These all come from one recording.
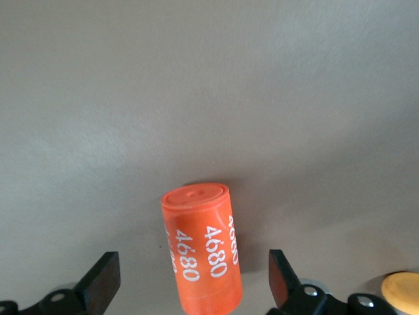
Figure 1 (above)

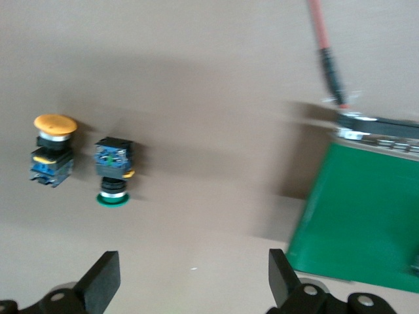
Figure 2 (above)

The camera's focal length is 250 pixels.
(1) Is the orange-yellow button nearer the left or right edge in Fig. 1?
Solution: Right.
